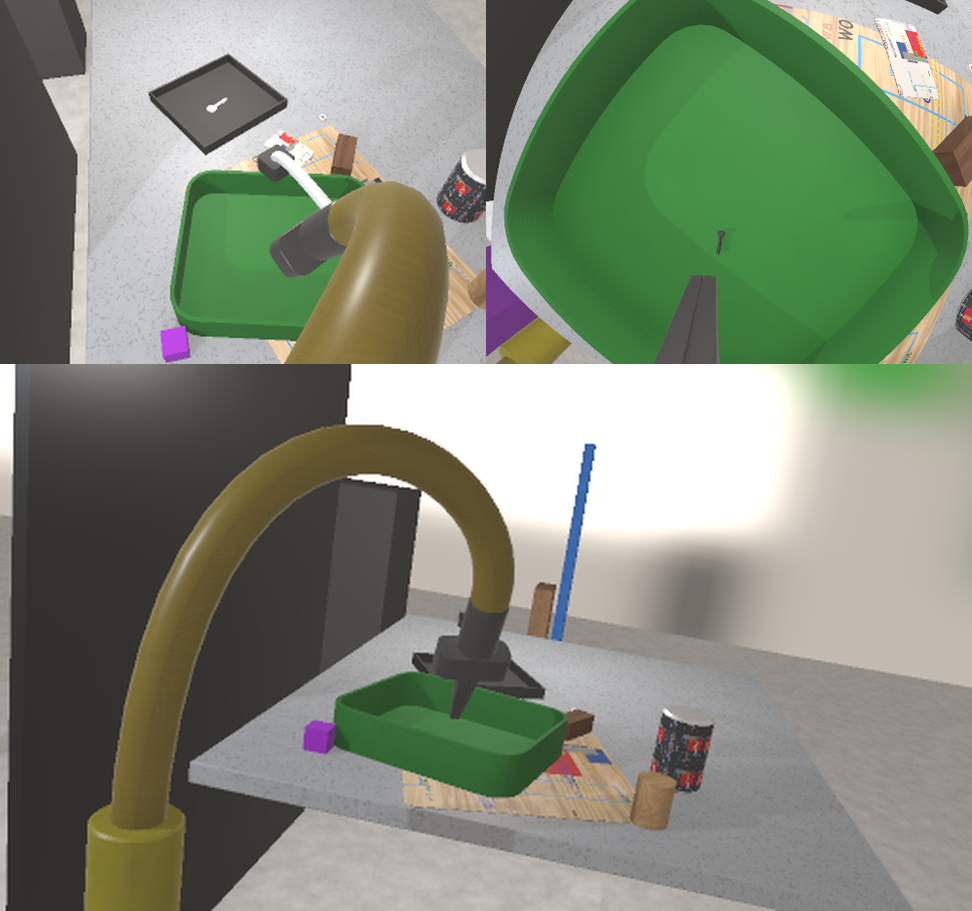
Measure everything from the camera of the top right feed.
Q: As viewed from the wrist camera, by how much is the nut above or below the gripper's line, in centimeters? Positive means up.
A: 15.7
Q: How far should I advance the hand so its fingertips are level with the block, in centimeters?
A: 5.5
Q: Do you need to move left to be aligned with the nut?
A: No.
